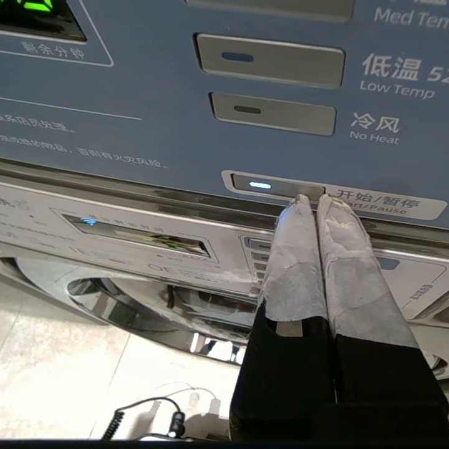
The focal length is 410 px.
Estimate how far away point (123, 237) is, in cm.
19.8
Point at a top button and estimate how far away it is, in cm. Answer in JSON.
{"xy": [236, 57], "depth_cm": 7.6}
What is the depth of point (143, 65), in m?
0.083
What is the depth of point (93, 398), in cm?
112.1
